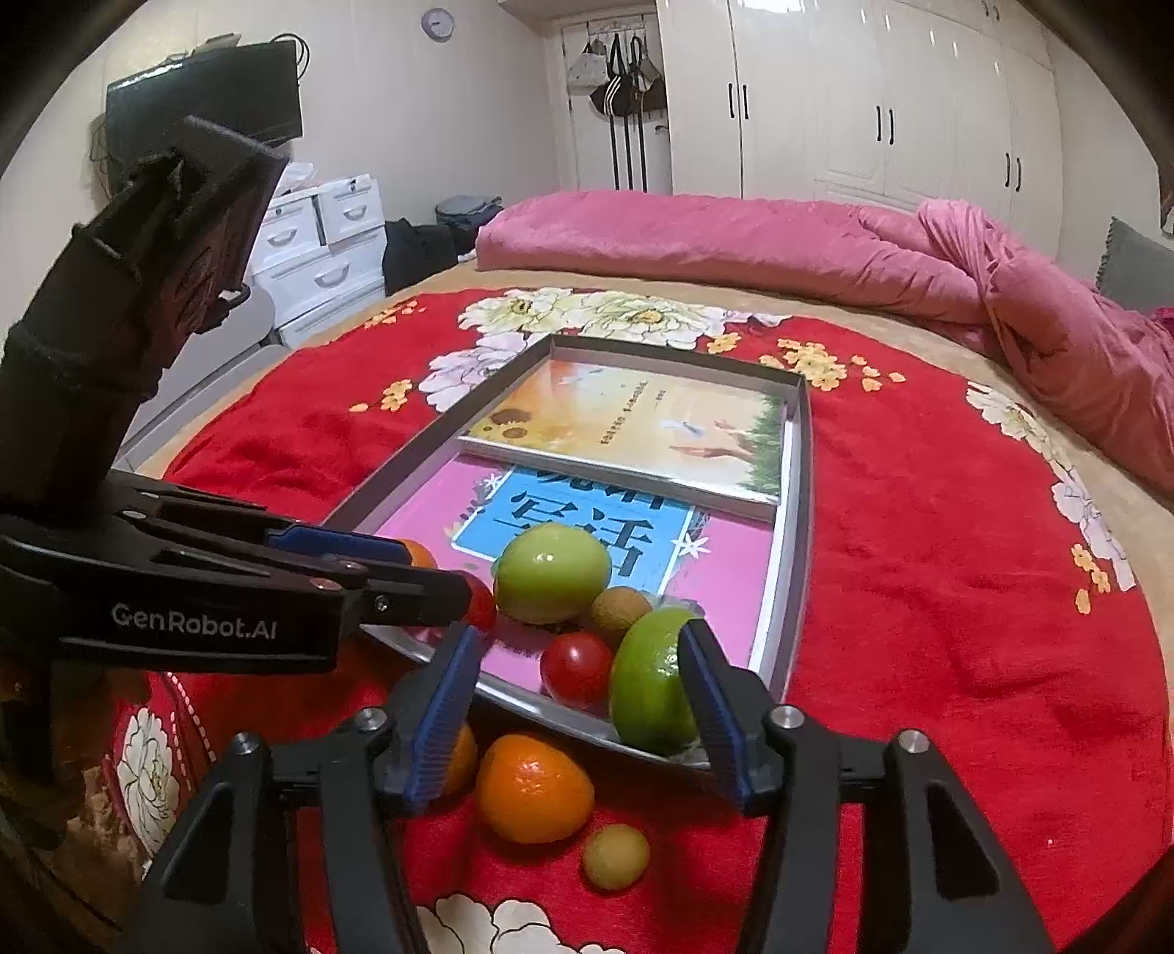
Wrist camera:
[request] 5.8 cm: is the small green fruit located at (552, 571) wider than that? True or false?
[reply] false
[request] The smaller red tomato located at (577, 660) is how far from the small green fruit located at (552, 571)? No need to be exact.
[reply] about 4 cm
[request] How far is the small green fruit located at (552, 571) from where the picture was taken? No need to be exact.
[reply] about 18 cm
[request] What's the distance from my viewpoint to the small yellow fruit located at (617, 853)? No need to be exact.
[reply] about 11 cm
